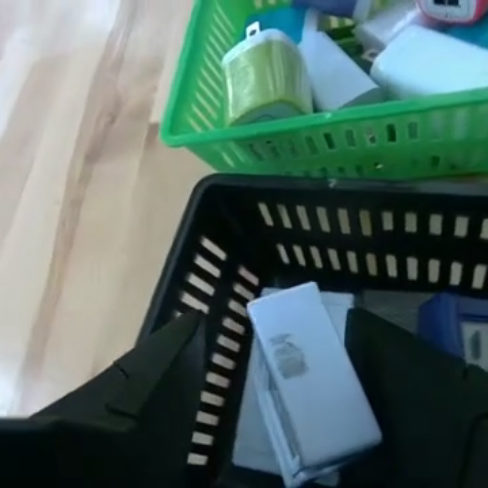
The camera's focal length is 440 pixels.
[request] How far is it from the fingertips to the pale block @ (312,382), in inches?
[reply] about 0.6 inches
